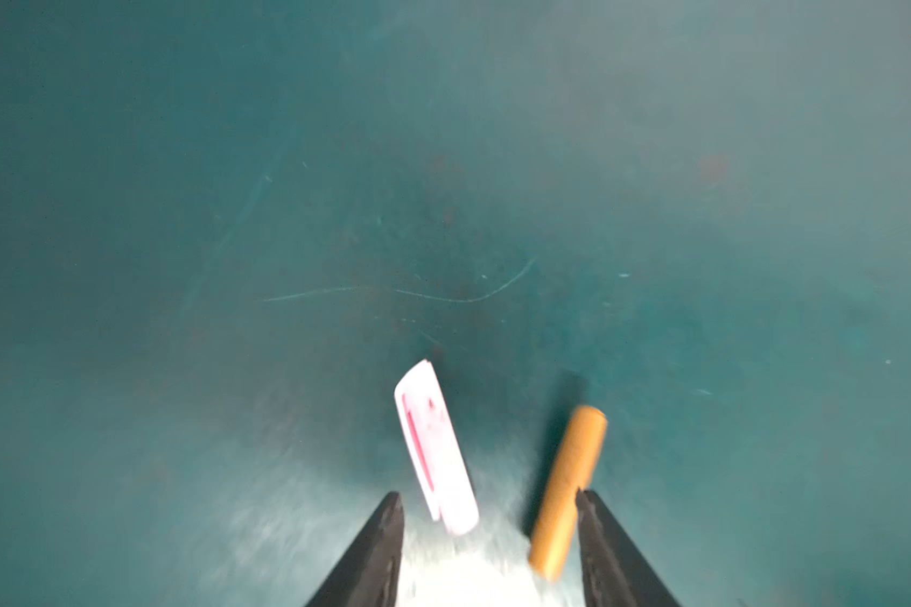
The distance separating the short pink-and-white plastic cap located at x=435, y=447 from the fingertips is 4.5 cm.
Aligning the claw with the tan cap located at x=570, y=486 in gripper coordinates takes 3.2 cm to the right and 2.8 cm down.
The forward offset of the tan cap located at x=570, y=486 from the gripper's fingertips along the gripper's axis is 3.2 cm.
